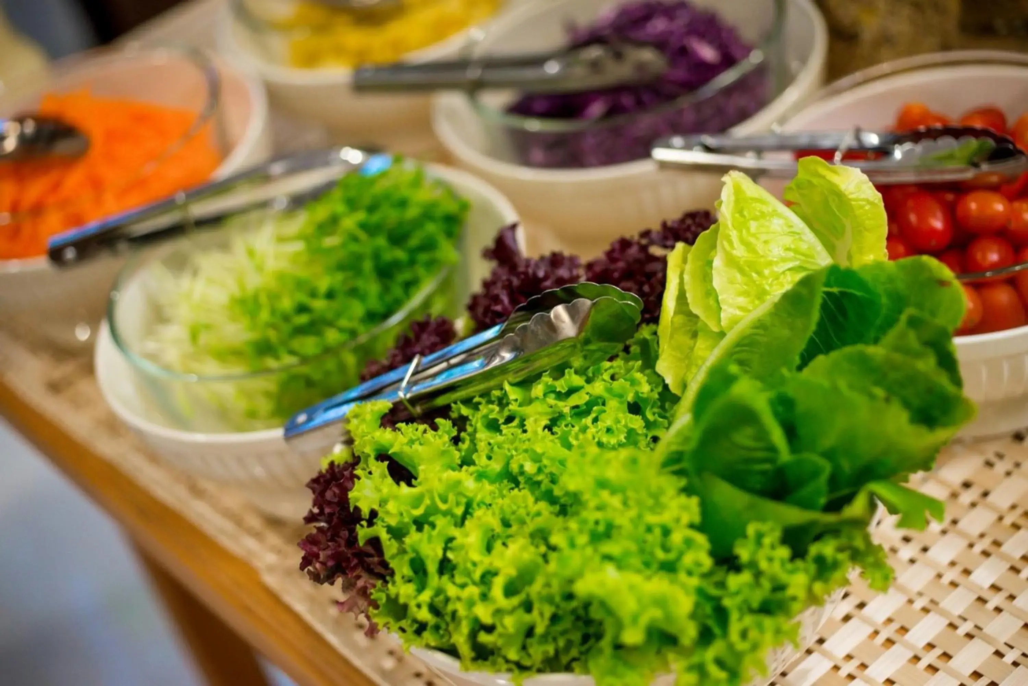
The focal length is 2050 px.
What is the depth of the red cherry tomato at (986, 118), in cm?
115.7
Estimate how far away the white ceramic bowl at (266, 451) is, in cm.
120.1
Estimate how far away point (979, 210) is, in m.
1.100
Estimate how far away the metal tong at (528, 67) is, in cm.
132.2
